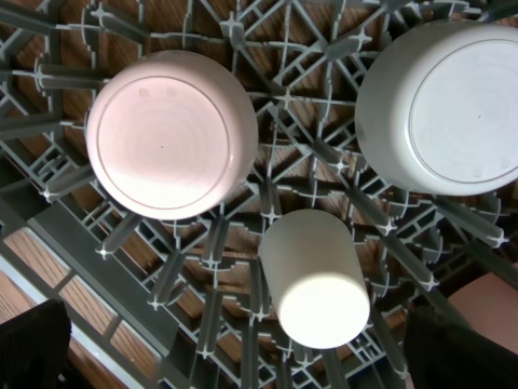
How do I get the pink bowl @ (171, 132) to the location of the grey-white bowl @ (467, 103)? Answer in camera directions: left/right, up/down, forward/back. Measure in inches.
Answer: Right 6.7 inches, up 0.6 inches, back 0.3 inches
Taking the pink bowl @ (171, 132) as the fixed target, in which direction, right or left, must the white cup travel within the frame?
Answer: Left
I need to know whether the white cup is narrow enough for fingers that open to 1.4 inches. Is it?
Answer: No
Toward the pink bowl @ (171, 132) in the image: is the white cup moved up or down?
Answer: Up
